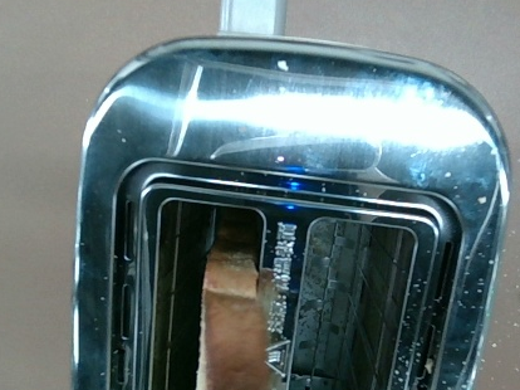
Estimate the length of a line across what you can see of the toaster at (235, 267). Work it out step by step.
Actual size ≈ 14.7 cm
Endpoints: (76, 261), (495, 278)
Apparent size = sqrt((495 - 76)^2 + (278 - 261)^2) = 419 px
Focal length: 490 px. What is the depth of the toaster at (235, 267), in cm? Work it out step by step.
Depth = focal length * actual size / apparent size = 490 * 14.7 / 419 = 17.2 cm
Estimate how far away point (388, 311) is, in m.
0.18
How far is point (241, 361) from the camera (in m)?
0.14
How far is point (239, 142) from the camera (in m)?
0.16
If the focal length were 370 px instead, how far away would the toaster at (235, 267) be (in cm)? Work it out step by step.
Depth = focal length * actual size / apparent size = 370 * 14.7 / 419 = 13.0 cm
